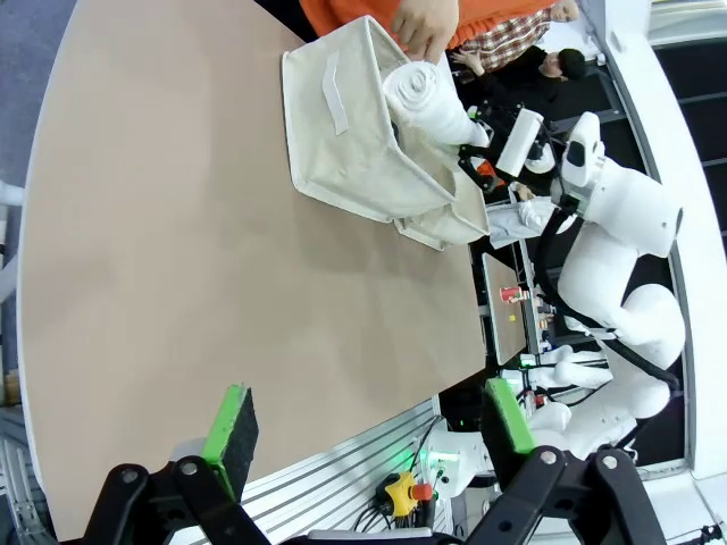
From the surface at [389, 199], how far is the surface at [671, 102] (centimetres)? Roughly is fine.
458 centimetres
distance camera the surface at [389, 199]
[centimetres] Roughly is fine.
58 centimetres
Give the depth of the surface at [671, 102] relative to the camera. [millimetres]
3223 millimetres
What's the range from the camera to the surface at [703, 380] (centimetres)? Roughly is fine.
309 centimetres
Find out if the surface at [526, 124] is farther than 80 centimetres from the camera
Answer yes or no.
No
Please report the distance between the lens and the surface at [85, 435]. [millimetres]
216 millimetres
